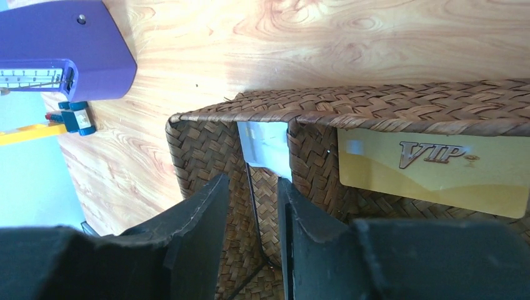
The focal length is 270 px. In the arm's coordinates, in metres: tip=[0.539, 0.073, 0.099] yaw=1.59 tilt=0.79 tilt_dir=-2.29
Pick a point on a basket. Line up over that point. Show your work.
Basket: pixel (479, 107)
Going straight down, the gripper lands at: (318, 140)
Error right in the image ≈ 0.090 m
Error up in the image ≈ 0.048 m
Image right, in the arm's axes = (cos(yaw), sin(yaw)) = (cos(1.59), sin(1.59)) = (-0.019, 1.000)
Image up, in the arm's axes = (-sin(yaw), cos(yaw)) = (-1.000, -0.019)
Move = error right · image right + error up · image up = 0.090 · (-0.019, 1.000) + 0.048 · (-1.000, -0.019) = (-0.050, 0.089) m
New position = tip + move = (0.539, 0.073) + (-0.050, 0.089) = (0.489, 0.162) m
Length of the move = √((-0.050)² + 0.089²) = 0.102 m
Lined up to begin with (within 0.02 m)? 0.102 ≥ 0.02, so no
